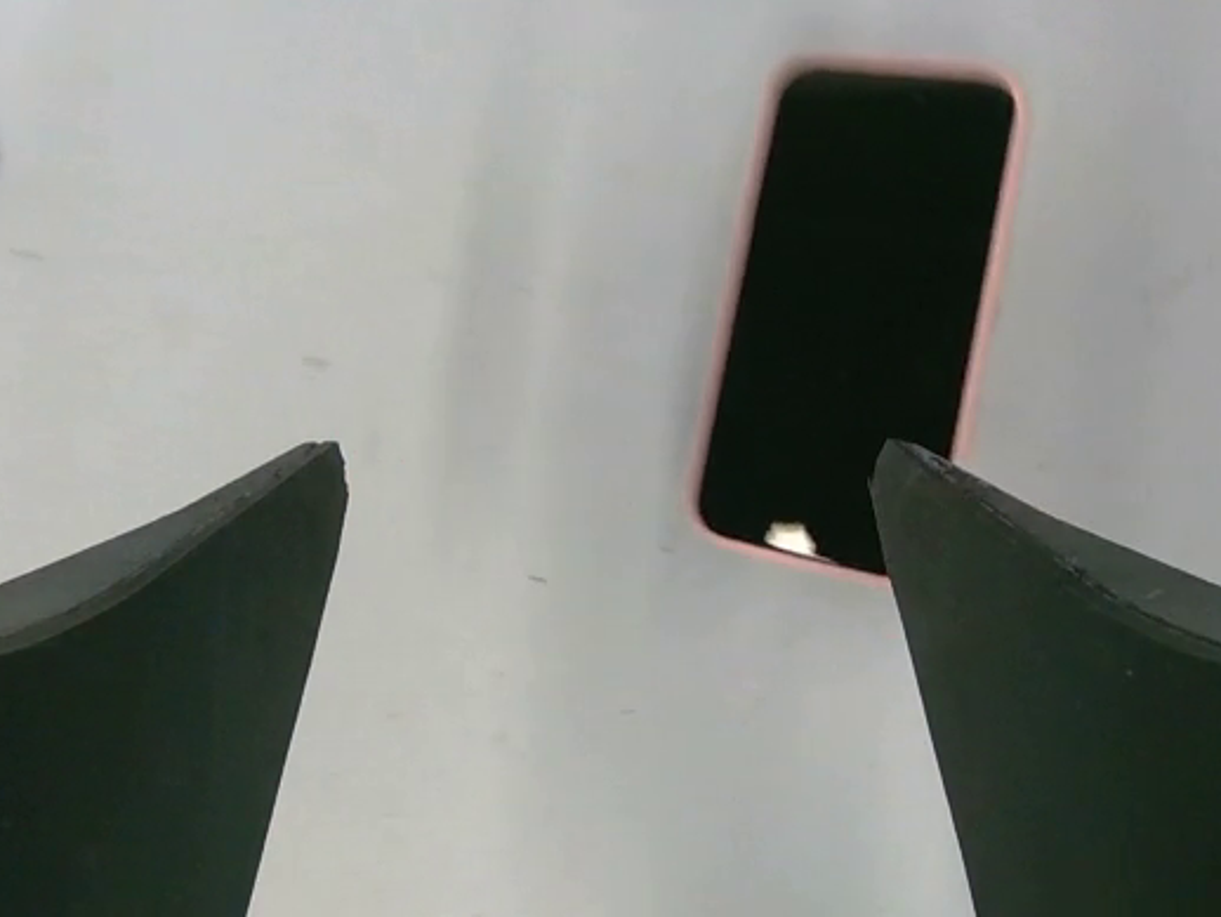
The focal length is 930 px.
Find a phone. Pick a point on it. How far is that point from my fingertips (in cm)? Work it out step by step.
Where the fingertips would meet: at (606, 463), depth ≈ 14.9 cm
Phone: at (868, 279), depth ≈ 27.0 cm
Ahead = object depth − fingertip depth = 27.0 − 14.9 = 12.1 cm
Right of the fingertips ≈ 7.6 cm
Down from the fingertips ≈ -4.0 cm
Straight-line distance = √(ahead² + right² + down²) = √(12.1² + 7.6² + (-4.0)²) = 14.8 cm
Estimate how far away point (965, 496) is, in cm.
11.5
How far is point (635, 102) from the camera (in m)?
0.308
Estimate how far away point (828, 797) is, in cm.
26.8
